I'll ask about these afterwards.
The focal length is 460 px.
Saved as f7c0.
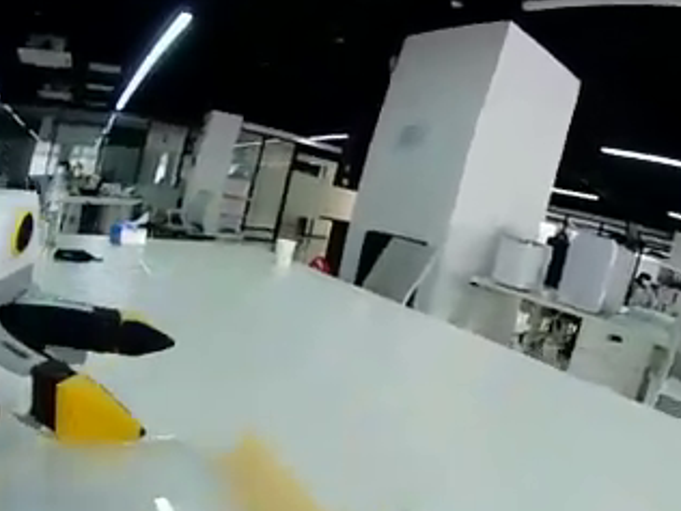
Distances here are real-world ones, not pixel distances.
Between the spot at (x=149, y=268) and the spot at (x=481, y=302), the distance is 2.50 meters.
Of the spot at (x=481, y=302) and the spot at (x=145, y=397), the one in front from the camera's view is the spot at (x=145, y=397).
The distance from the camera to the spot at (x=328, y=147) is 7.15 meters.
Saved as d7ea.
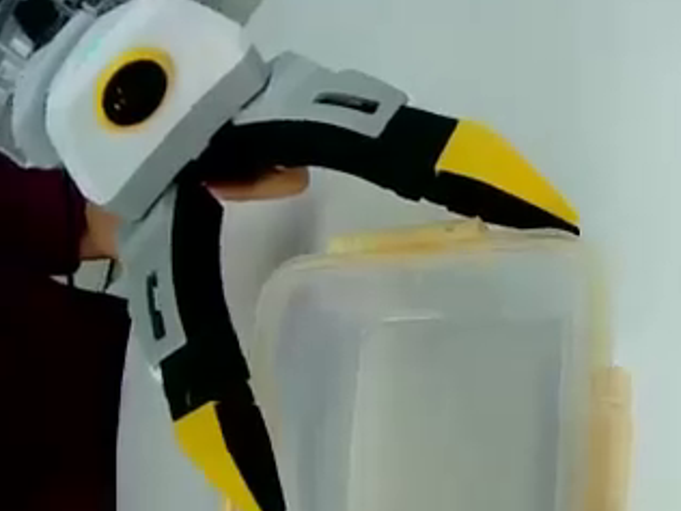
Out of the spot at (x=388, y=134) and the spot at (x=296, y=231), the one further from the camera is the spot at (x=296, y=231).
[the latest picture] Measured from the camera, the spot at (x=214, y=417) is 0.15 meters away.
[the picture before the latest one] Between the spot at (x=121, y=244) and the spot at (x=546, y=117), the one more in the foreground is the spot at (x=121, y=244).
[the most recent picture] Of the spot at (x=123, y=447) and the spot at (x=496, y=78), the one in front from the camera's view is the spot at (x=496, y=78).
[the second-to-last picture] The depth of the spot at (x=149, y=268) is 1.12 meters.
